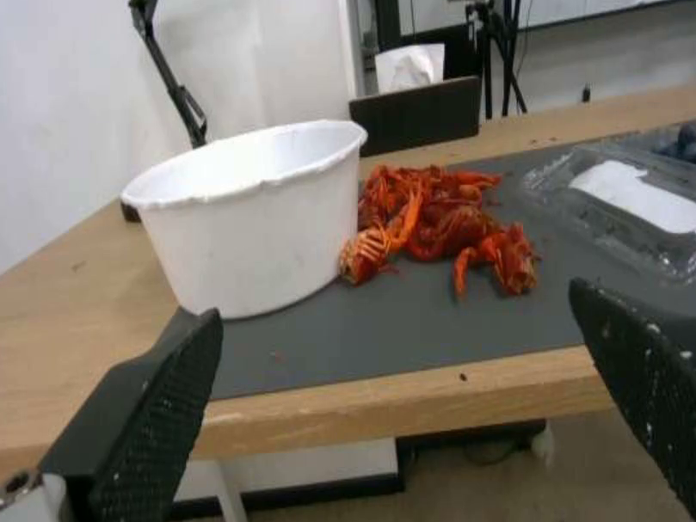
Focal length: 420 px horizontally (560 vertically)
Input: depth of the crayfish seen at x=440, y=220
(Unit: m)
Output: Its depth is about 0.384 metres.
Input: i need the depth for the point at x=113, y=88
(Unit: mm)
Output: 838 millimetres, roughly.
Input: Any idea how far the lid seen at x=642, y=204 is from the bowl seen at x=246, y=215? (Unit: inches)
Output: Just about 12.8 inches.
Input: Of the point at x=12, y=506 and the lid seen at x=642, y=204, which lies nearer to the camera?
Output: It's the point at x=12, y=506.
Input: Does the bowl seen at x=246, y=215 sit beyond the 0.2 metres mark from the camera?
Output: Yes
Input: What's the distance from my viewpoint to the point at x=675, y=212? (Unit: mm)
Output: Its depth is about 323 millimetres.
